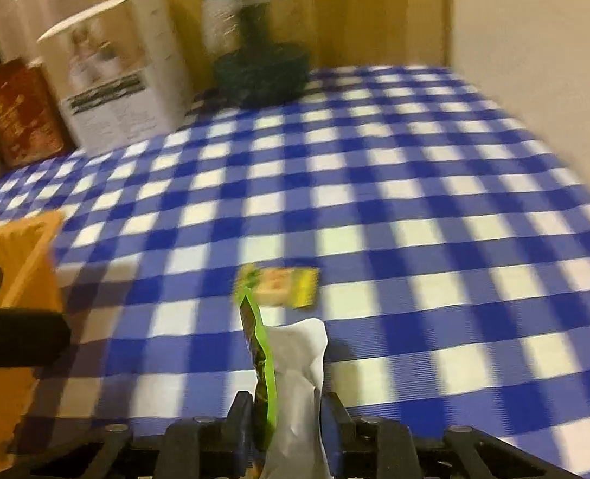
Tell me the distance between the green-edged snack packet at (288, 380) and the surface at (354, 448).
Roughly 0.051 m
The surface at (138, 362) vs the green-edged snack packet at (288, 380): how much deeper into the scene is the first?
Roughly 0.084 m
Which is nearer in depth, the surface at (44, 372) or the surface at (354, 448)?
The surface at (354, 448)
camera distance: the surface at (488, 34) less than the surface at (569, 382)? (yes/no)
No
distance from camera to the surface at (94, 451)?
Roughly 0.072 m
